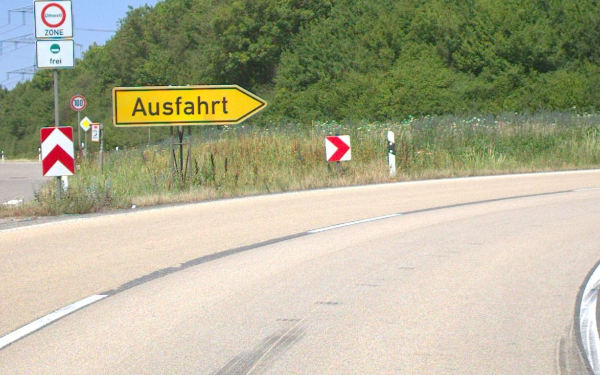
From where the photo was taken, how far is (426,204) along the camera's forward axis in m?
26.7

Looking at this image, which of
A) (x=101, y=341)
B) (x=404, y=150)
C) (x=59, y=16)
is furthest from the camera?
(x=404, y=150)

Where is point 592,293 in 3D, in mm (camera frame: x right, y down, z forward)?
(2548, 915, 15268)

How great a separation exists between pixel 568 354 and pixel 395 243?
846 centimetres

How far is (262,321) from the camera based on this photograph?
1267 centimetres

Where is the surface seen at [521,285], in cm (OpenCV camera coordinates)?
(198, 87, 1563)

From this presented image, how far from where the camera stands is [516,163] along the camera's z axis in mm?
39210

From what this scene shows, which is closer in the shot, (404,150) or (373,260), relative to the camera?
(373,260)

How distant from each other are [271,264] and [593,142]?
2944cm

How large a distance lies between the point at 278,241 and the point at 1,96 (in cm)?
866

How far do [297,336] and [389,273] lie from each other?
4475 mm

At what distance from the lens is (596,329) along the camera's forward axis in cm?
1274

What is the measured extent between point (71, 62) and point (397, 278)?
12.3 m

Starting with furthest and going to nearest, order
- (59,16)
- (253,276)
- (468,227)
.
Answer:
1. (59,16)
2. (468,227)
3. (253,276)

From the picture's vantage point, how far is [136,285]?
49.4 feet

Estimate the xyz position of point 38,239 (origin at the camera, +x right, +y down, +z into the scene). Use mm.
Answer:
(-3011, 599, 20188)

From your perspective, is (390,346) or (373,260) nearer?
(390,346)

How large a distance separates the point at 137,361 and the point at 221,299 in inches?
133

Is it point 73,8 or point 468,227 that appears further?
point 73,8

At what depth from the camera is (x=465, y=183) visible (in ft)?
107

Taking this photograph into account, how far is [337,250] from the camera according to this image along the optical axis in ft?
61.4

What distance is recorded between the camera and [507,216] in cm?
2430

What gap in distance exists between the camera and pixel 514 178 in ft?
112
